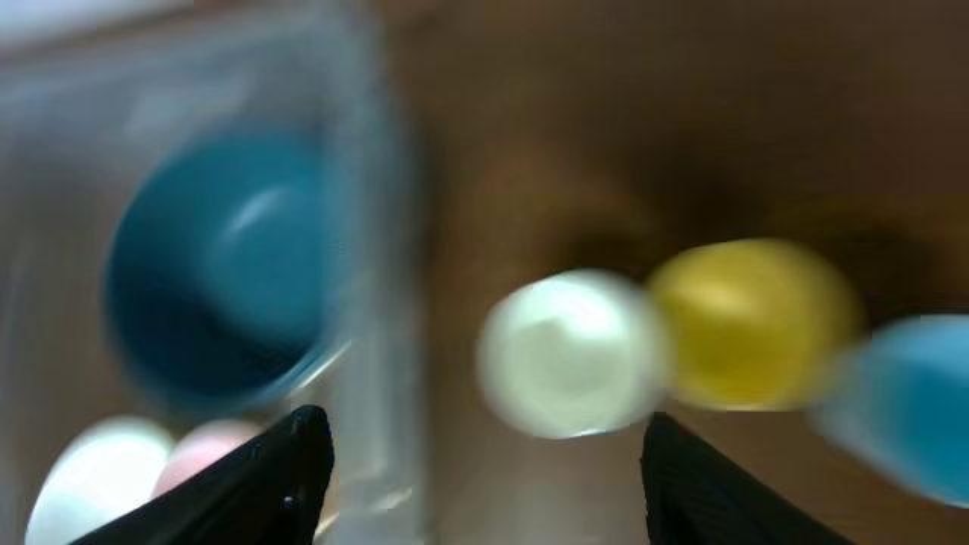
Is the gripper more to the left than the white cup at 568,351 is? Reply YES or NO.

YES

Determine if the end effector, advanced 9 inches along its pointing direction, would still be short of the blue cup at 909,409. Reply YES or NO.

NO

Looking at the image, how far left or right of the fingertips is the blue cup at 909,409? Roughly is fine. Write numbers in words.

right: seven inches

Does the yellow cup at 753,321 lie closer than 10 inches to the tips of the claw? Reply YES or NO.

YES

